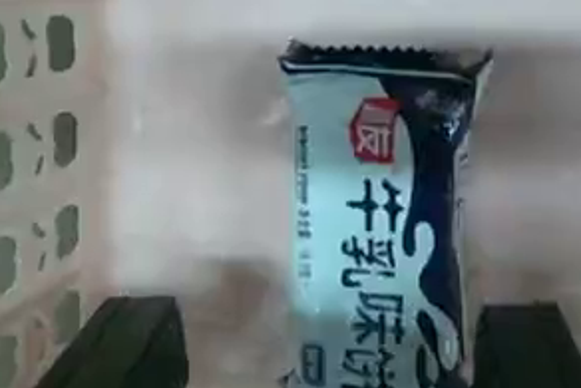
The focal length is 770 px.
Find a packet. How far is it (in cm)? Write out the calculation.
Pixel: (383, 118)
Edge pixels: (294, 236), (461, 244)
Size in the image = √((461 − 294)² + (244 − 236)²) = 167 px
Physical size ≈ 3.8 cm
Depth = focal length × physical size ÷ size in the image = 770 × 3.8 ÷ 167 = 17.5 cm
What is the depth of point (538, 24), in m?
0.184
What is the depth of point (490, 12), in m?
0.184
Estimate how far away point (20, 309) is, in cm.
16.7
